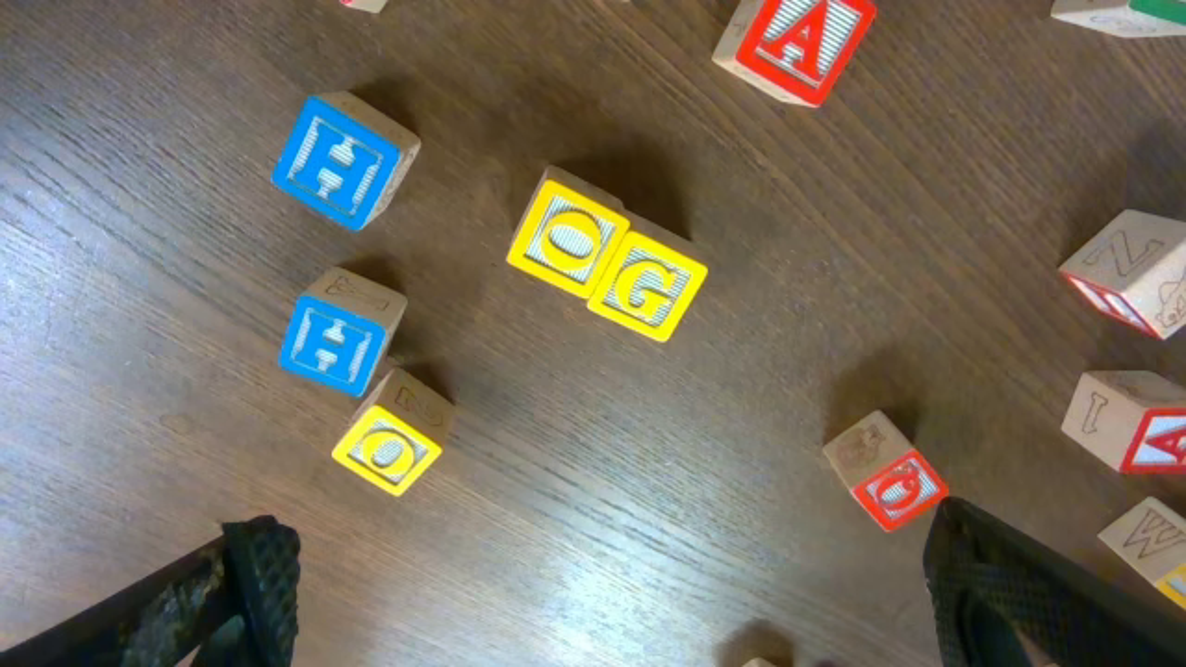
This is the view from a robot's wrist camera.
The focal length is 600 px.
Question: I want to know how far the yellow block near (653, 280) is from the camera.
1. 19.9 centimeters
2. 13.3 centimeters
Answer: 1

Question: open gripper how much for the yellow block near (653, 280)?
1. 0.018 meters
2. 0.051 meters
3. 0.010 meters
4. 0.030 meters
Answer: 4

